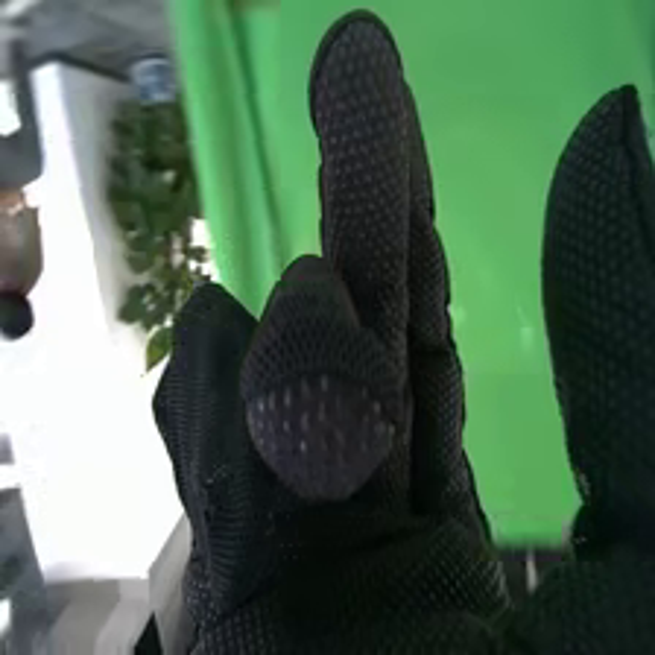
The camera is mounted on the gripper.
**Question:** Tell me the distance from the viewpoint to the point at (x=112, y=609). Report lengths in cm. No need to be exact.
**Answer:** Approximately 280 cm

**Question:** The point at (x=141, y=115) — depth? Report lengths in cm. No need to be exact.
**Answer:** Approximately 273 cm

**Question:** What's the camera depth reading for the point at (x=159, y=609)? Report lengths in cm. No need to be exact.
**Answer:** Approximately 282 cm

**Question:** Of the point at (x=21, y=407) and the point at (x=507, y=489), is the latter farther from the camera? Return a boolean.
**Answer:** False

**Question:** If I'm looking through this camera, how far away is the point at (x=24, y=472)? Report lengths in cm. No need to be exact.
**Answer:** Approximately 276 cm

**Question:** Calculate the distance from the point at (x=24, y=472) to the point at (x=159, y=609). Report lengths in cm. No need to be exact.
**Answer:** Approximately 130 cm

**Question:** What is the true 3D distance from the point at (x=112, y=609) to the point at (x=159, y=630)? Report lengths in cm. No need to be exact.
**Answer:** Approximately 40 cm

